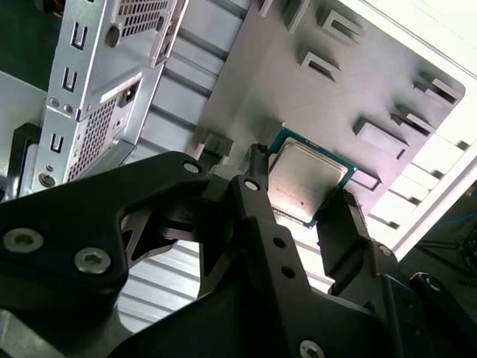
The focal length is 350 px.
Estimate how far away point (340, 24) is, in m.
0.288
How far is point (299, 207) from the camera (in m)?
0.159
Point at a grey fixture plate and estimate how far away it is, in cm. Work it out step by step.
Pixel: (364, 78)
Edge pixels: (232, 46), (407, 164)
Apparent size = √((407 - 232)² + (164 - 46)²) = 211 px
Real size ≈ 21.5 cm
Depth = focal length × real size / apparent size = 350 × 21.5 / 211 = 35.7 cm
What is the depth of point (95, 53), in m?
0.163
